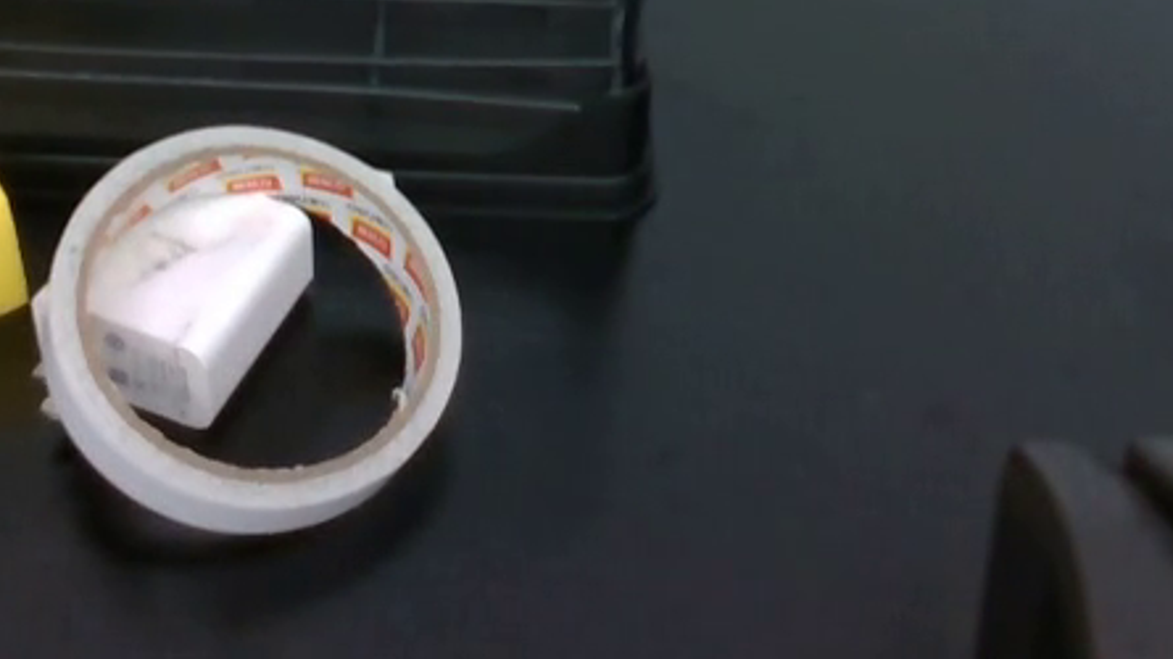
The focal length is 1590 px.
How wide is the tape roll from the gripper's point of view?
[A] 95 mm [B] 147 mm [C] 61 mm [D] 39 mm
=> [A] 95 mm
What distance is the tape roll from the camera at?
[A] 755 mm [B] 506 mm [C] 339 mm
=> [C] 339 mm
